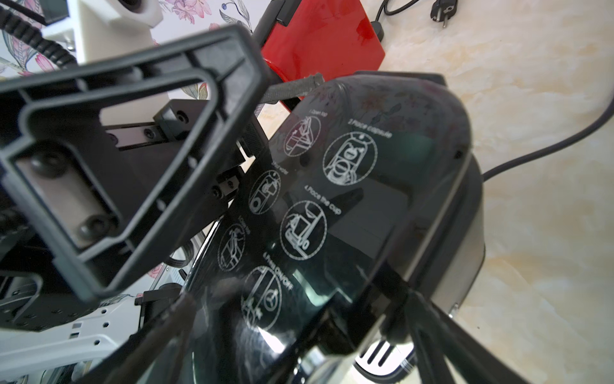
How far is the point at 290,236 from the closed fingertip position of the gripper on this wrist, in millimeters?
29

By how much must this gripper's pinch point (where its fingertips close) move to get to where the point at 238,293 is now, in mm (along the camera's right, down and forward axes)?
(-29, -3, 5)

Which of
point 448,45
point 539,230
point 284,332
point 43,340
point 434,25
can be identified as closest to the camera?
point 284,332

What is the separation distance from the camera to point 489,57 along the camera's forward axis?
11.71 inches

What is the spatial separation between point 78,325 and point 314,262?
379 millimetres

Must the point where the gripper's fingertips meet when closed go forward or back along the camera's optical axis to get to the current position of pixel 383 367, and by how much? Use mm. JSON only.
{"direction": "forward", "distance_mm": 151}

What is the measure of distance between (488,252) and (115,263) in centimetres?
30.8

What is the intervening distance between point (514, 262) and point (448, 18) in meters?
0.357

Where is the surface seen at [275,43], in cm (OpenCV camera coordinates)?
(-3.3, -18.0, 29.4)

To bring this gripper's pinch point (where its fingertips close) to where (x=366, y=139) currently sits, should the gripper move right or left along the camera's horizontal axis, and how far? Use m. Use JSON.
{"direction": "right", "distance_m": 0.029}

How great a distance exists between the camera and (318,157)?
106 millimetres

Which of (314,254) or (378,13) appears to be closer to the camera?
(314,254)

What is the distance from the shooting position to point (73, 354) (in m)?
0.258

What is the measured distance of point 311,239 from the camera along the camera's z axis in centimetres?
9.0

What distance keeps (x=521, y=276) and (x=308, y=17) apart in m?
0.377

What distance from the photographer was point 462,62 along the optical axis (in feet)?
1.041

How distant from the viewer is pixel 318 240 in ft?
0.288

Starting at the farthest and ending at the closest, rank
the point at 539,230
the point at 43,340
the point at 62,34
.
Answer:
the point at 43,340
the point at 539,230
the point at 62,34

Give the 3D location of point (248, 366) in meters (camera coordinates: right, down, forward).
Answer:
(-0.020, 0.068, 0.085)

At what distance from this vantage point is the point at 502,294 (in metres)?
0.213

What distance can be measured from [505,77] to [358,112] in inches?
12.13

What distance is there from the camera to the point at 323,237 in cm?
8.7

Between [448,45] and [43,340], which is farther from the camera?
[448,45]

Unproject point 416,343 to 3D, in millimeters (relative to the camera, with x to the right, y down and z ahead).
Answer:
(49, 62, 90)

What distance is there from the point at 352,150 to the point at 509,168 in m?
0.258

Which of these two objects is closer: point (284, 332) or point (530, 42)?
point (284, 332)

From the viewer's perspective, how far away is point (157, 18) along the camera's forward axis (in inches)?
4.73
